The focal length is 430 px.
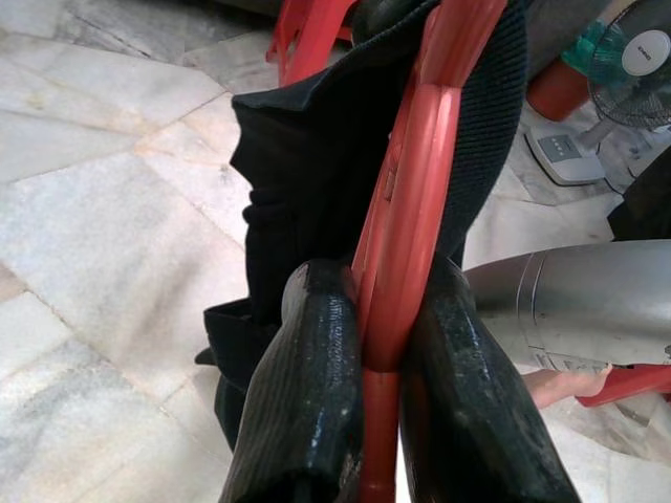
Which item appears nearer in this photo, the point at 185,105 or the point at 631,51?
the point at 185,105

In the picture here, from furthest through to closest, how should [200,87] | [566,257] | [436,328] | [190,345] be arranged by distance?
[200,87] → [190,345] → [566,257] → [436,328]

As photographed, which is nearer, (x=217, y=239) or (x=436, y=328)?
(x=436, y=328)

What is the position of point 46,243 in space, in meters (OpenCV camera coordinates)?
(-0.527, -0.016, 0.757)

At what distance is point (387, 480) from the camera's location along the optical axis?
0.218 feet

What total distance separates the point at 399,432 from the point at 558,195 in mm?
1546

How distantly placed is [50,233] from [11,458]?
37.3 cm

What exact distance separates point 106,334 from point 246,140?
2.145ft

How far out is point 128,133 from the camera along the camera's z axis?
92.1 cm

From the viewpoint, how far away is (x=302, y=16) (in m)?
1.085

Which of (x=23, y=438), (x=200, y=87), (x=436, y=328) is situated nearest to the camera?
(x=436, y=328)

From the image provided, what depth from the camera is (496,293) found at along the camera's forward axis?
33.2 centimetres

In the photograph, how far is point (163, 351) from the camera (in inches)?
29.13

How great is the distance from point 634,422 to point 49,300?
136.8 centimetres

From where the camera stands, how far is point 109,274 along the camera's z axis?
2.527ft

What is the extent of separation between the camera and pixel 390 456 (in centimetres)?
6.7

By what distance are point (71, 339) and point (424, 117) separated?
2.603 ft

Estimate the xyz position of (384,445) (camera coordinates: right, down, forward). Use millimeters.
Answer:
(7, 31, 68)

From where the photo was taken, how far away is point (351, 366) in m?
0.060

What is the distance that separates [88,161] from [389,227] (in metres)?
0.965

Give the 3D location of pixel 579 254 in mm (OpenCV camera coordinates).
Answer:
(167, 1, 297)

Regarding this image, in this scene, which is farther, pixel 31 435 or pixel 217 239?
pixel 217 239

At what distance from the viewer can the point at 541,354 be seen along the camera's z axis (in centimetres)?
31.3
